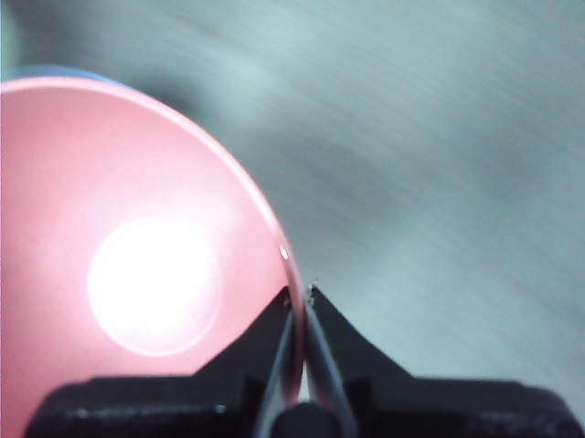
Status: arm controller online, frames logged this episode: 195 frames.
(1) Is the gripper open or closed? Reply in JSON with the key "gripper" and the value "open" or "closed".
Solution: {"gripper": "closed"}
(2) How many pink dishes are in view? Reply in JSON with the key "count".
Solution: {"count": 1}
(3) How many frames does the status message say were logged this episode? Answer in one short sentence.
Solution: The status message says 195 frames were logged.
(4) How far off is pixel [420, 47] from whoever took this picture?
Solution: Roughly 35.1 centimetres.
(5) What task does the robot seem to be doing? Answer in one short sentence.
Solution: It seems to be picking up or moving a dish by its rim.
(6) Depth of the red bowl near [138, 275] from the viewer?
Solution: I'd say 18.9 centimetres.
